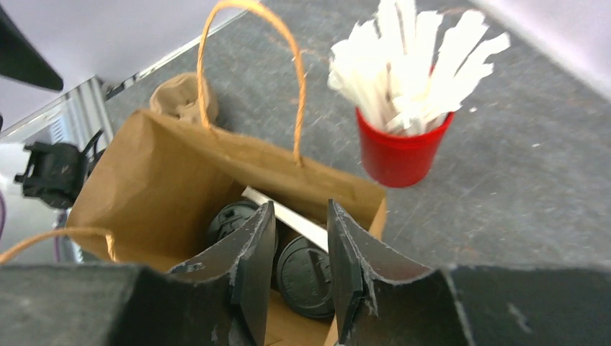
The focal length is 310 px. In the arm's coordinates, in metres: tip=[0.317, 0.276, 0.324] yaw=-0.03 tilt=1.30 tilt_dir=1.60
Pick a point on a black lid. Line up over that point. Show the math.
Black lid: pixel (304, 269)
Spot straight below the gripper: (345, 274)
Gap right in the image: about -0.036 m
Gap up in the image: about -0.006 m
Image right, in the arm's axes = (cos(yaw), sin(yaw)) = (cos(-0.03), sin(-0.03)) = (1.000, -0.030)
Image up, in the arm's axes = (-sin(yaw), cos(yaw)) = (0.030, 1.000)
Move = gap right * image right + gap up * image up = -0.036 * (1.000, -0.030) + (-0.006) * (0.030, 1.000) = (-0.036, -0.005) m
Target = tip + move = (0.317, 0.276) + (-0.036, -0.005) = (0.281, 0.271) m
Length of the move = sqrt((-0.036)^2 + (-0.005)^2) = 0.036 m
Lined up to begin with (within 0.02 m)? 0.036 >= 0.02, so no
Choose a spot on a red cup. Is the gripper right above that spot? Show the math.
Red cup: pixel (398, 156)
Spot straight below the gripper: (345, 274)
Gap right in the image: about 0.074 m
Gap up in the image: about 0.119 m
Image right, in the arm's axes = (cos(yaw), sin(yaw)) = (cos(-0.03), sin(-0.03)) = (1.000, -0.030)
Image up, in the arm's axes = (-sin(yaw), cos(yaw)) = (0.030, 1.000)
Move = gap right * image right + gap up * image up = 0.074 * (1.000, -0.030) + 0.119 * (0.030, 1.000) = (0.078, 0.117) m
Target = tip + move = (0.317, 0.276) + (0.078, 0.117) = (0.395, 0.393) m
Length of the move = sqrt(0.078^2 + 0.117^2) = 0.141 m
Lined up (within 0.02 m)? 0.141 >= 0.02, so no
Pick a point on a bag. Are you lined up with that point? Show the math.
Bag: pixel (176, 169)
Spot straight below the gripper: (345, 274)
Gap right in the image: about -0.150 m
Gap up in the image: about 0.084 m
Image right, in the arm's axes = (cos(yaw), sin(yaw)) = (cos(-0.03), sin(-0.03)) = (1.000, -0.030)
Image up, in the arm's axes = (-sin(yaw), cos(yaw)) = (0.030, 1.000)
Move = gap right * image right + gap up * image up = -0.150 * (1.000, -0.030) + 0.084 * (0.030, 1.000) = (-0.147, 0.089) m
Target = tip + move = (0.317, 0.276) + (-0.147, 0.089) = (0.170, 0.365) m
Length of the move = sqrt((-0.147)^2 + 0.089^2) = 0.172 m
Lined up (within 0.02 m)? 0.172 >= 0.02, so no
